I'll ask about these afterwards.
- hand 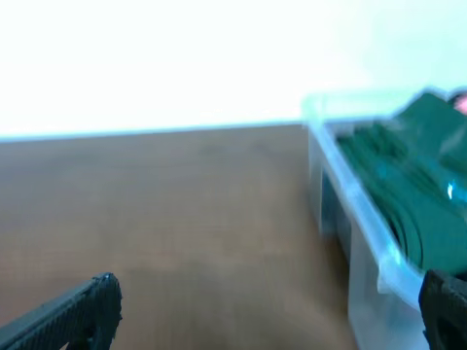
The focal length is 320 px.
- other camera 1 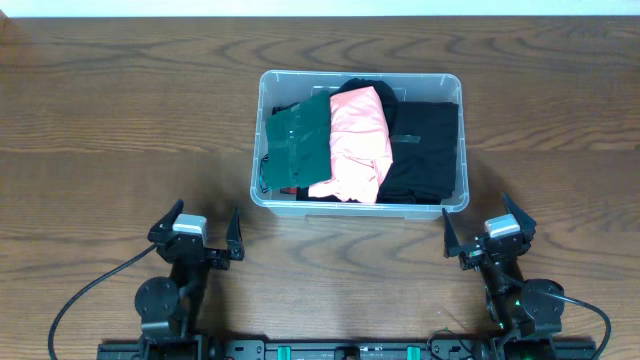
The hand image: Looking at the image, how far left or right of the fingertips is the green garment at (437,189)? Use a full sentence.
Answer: The TCP must translate sideways to align with the green garment at (437,189), by 114 mm right.
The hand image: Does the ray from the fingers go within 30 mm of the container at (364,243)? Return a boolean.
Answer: false
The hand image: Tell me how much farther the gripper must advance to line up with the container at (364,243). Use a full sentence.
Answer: Along where the gripper points, the separation between its tips and the container at (364,243) is 70 mm.
